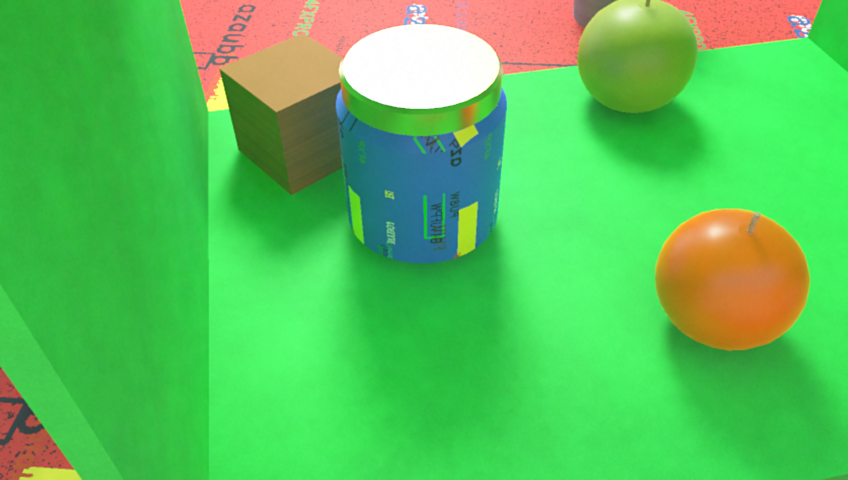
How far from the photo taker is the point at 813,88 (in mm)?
484

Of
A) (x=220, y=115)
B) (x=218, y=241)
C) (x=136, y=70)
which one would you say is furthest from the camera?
(x=220, y=115)

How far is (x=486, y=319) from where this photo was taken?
34.7cm

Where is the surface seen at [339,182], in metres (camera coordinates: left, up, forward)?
(0.049, 0.033, 0.419)

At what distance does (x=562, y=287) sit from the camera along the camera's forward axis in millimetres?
361

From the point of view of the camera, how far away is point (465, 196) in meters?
0.341

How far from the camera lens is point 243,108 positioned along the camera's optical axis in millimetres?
403

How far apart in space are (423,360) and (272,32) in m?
0.335

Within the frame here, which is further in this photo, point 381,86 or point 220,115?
point 220,115

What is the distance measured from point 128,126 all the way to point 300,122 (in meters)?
0.146

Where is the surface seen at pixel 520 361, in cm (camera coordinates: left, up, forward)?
(-4.4, -5.5, 33.0)

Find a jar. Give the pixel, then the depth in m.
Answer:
[421, 141], 0.316 m

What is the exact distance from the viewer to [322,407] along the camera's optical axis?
314 mm

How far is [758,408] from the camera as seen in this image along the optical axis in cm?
31.2

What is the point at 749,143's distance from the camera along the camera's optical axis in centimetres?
44.2

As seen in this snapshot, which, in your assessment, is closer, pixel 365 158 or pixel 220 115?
pixel 365 158

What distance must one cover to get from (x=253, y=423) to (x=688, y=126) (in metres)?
0.317

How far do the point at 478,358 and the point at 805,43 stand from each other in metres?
0.373
